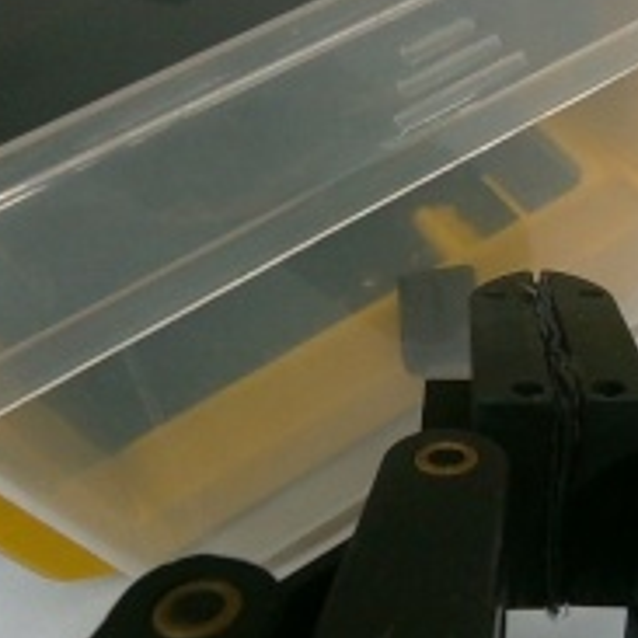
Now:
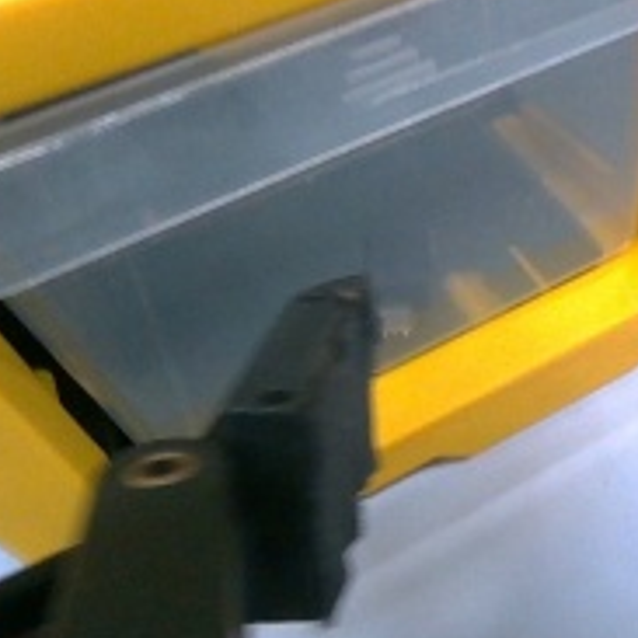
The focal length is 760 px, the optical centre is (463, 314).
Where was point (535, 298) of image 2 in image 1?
[516, 227]
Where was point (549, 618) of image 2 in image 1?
hidden
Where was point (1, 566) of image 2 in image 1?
out of view
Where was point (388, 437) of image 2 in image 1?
hidden
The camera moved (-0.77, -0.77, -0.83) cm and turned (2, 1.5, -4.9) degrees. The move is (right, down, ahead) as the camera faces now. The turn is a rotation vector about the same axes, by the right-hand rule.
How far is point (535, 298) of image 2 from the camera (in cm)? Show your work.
Match in image 1: (516, 227)
Lens distortion: small
Without the rotation = (516, 227) rotated by (-2, -1.5, 4.9) degrees = (502, 258)
Parallax in y = 258 − 298 = -40 px
Pixels from centre = 258 − 314 = -56 px
Depth = (focal length × move down − pixels from centre × move ahead) ÷ parallax = (760 × (-0.77) − (-56) × (-0.83)) ÷ (-40) = (-585.2 − 46.48) ÷ (-40) = -631.68 ÷ (-40) = 15.8 cm
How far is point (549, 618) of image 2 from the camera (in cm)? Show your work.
Match in image 1: hidden, so can't triangulate
Depth ≈ 14.7 cm
